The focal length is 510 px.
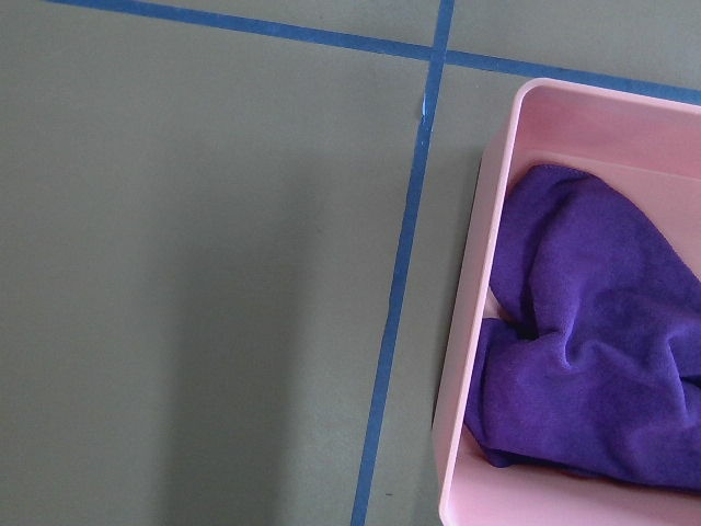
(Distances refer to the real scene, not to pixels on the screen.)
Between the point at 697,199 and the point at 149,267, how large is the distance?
39.8 centimetres

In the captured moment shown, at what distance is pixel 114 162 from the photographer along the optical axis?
14.58 inches

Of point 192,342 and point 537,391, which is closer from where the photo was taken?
point 537,391

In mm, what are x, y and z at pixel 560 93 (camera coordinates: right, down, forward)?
(112, -89, 270)

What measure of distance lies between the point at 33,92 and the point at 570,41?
1.288 feet

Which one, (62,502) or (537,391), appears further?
(62,502)

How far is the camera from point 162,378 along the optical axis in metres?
0.373

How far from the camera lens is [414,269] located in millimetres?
368

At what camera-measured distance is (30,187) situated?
0.372 metres

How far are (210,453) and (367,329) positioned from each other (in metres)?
0.148

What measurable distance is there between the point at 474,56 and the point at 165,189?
0.244m

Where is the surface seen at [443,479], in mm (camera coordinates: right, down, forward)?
(50, 119, 276)

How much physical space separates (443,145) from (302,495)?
27.6cm

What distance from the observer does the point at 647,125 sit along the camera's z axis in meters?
0.291

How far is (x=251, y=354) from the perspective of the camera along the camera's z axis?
371mm

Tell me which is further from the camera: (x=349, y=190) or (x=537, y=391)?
(x=349, y=190)

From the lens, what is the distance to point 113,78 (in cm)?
36.9

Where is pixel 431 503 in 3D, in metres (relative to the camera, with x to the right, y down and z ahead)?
(0.059, 0.178, 0.370)

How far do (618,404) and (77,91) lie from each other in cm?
43.8

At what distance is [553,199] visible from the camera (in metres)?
0.353

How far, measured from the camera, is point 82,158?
1.216 ft
